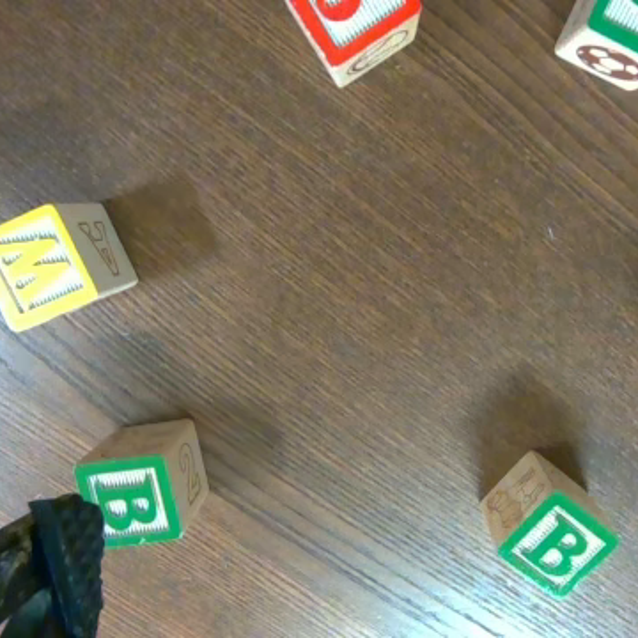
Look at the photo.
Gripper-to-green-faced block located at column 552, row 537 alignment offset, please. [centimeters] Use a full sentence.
Relative to where the gripper currently aims, the green-faced block located at column 552, row 537 lies 5.5 centimeters to the right and 7.3 centimeters down.
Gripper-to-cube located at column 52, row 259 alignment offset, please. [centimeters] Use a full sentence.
Relative to where the gripper currently aims, the cube located at column 52, row 259 lies 9.7 centimeters to the left and 1.4 centimeters up.
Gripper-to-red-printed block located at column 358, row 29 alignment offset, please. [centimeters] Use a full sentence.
Relative to where the gripper currently aims, the red-printed block located at column 358, row 29 lies 0.6 centimeters to the left and 7.5 centimeters up.
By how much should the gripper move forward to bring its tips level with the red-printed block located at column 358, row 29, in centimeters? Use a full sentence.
The remaining forward travel before the fingers are even with the red-printed block located at column 358, row 29 is 10.3 centimeters.
